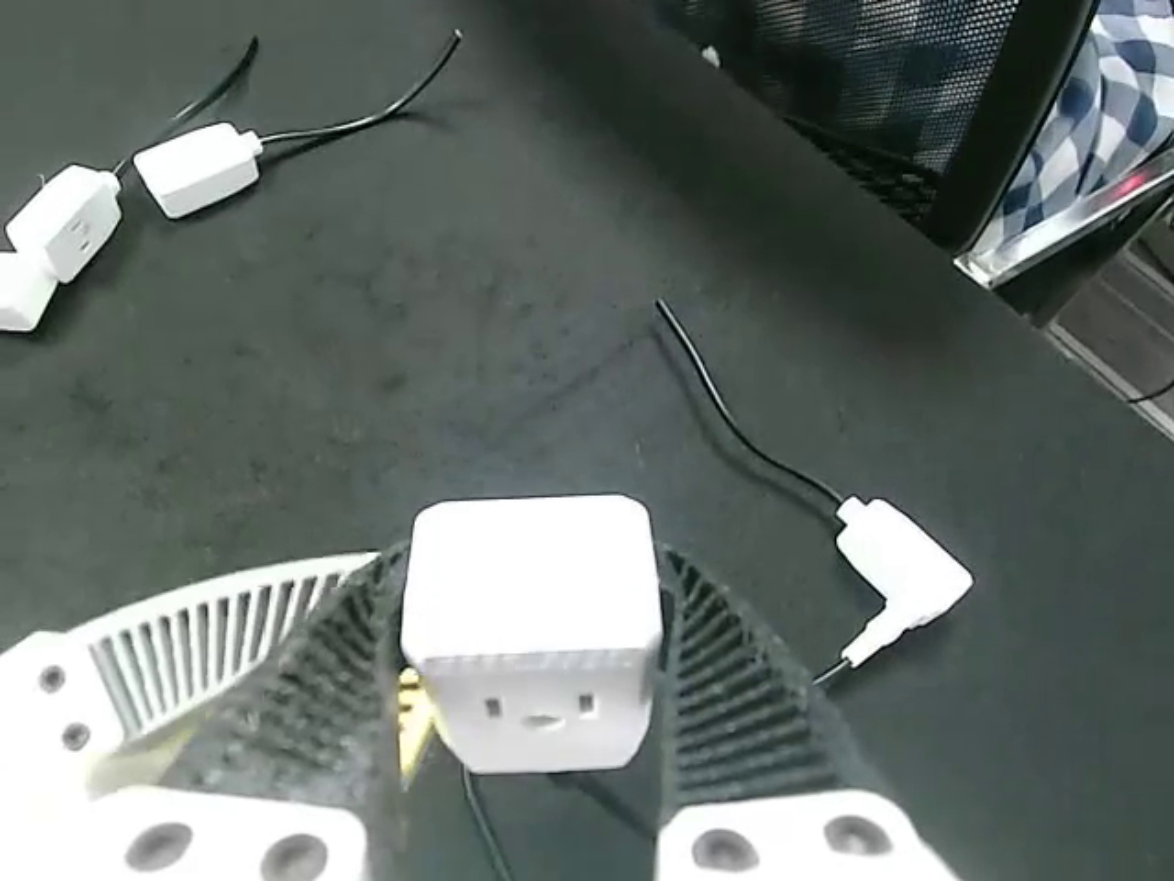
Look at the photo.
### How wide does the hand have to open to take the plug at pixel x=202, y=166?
About 3.7 cm

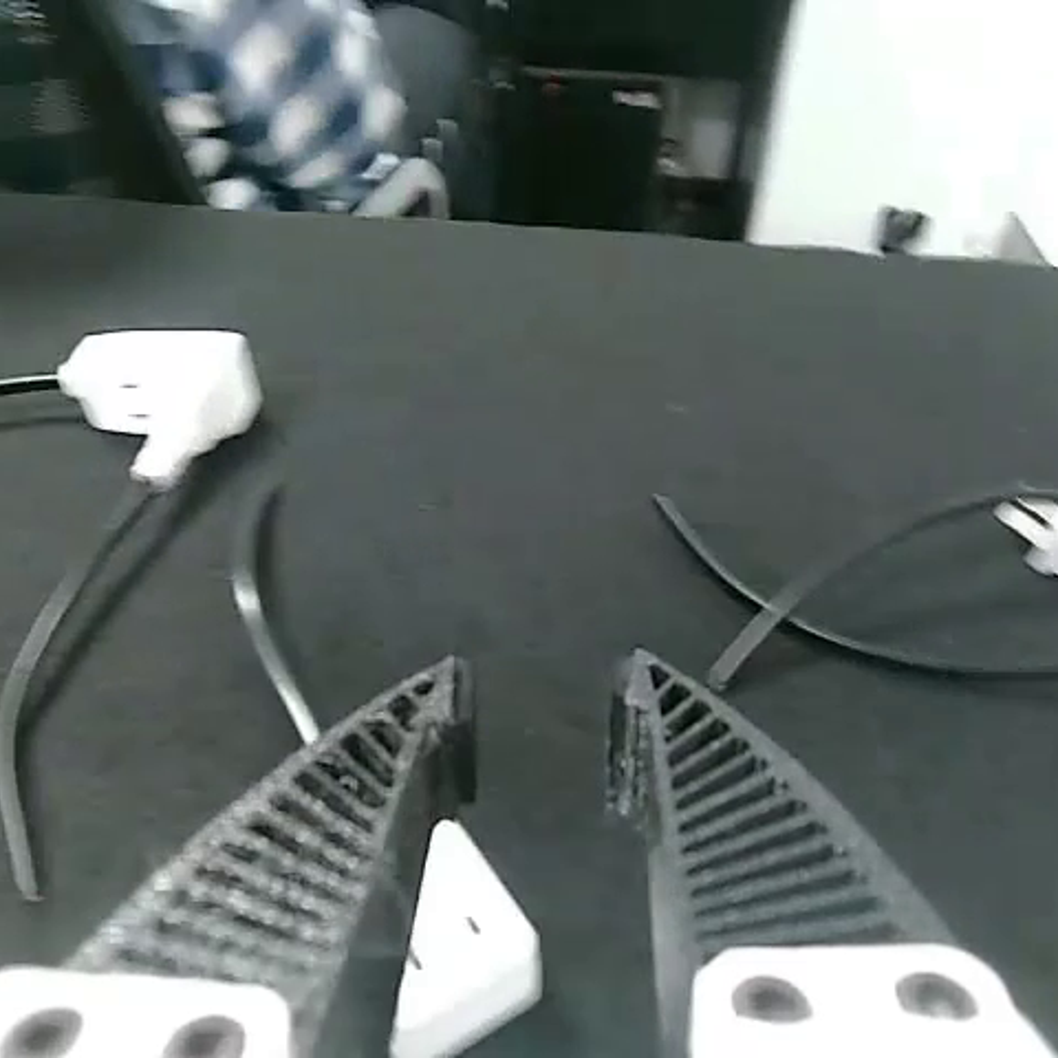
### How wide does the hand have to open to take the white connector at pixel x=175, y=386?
About 4.7 cm

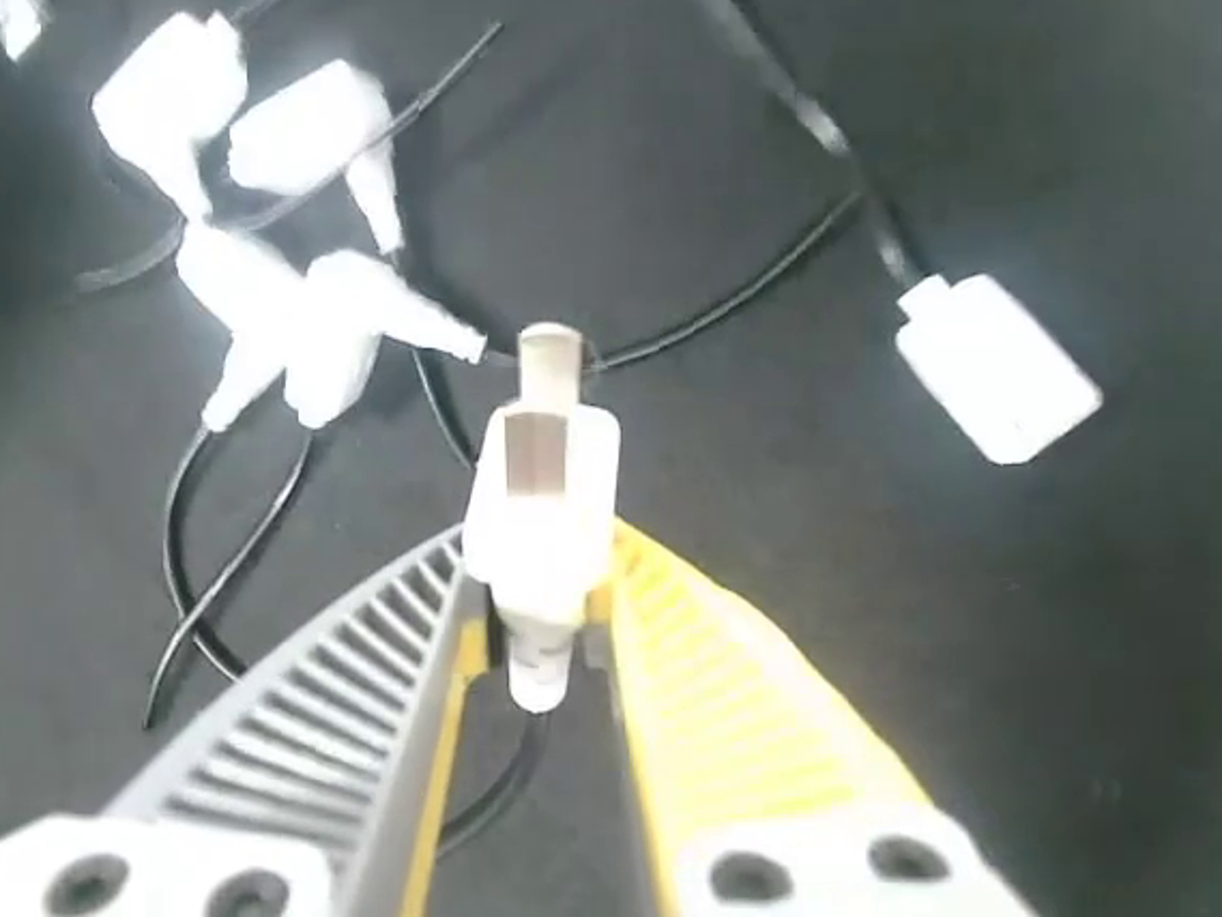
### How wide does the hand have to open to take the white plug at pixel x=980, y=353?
About 3.3 cm

